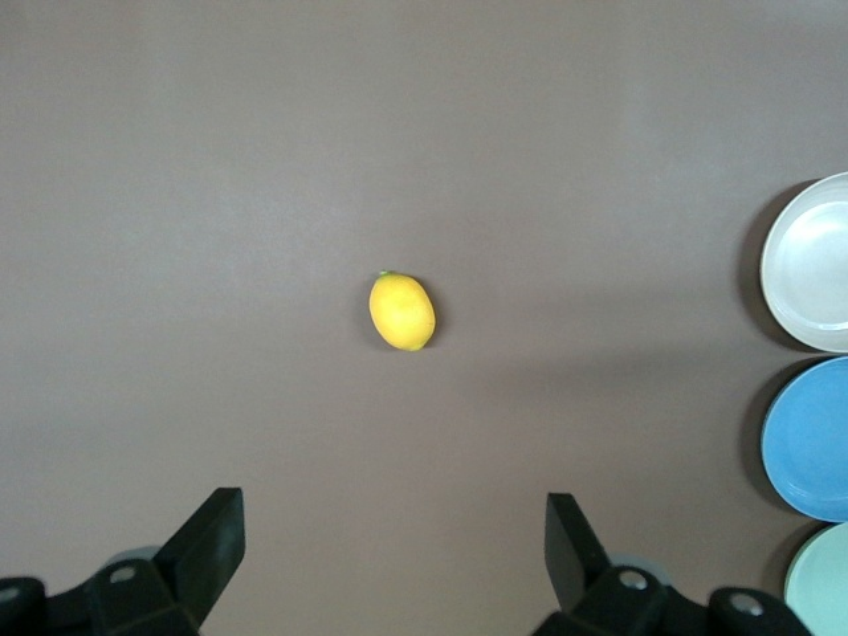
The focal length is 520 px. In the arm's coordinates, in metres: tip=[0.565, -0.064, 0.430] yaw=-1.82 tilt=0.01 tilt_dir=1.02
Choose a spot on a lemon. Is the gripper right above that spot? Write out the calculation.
Lemon: pixel (402, 308)
Going straight down, the gripper lands at: (423, 348)
Offset right in the picture ≈ -0.020 m
Offset up in the picture ≈ 0.047 m
Picture right, in the arm's axes = (cos(yaw), sin(yaw)) = (cos(-1.82), sin(-1.82)) = (-0.247, -0.969)
Picture up, in the arm's axes = (-sin(yaw), cos(yaw)) = (0.969, -0.247)
Move = offset right * picture right + offset up * picture up = -0.020 * (-0.247, -0.969) + 0.047 * (0.969, -0.247) = (0.050, 0.008) m
New position = tip + move = (0.565, -0.064) + (0.050, 0.008) = (0.615, -0.056) m
Length of the move = sqrt(0.050^2 + 0.008^2) = 0.051 m
Lined up (within 0.02 m)? 0.051 >= 0.02, so no
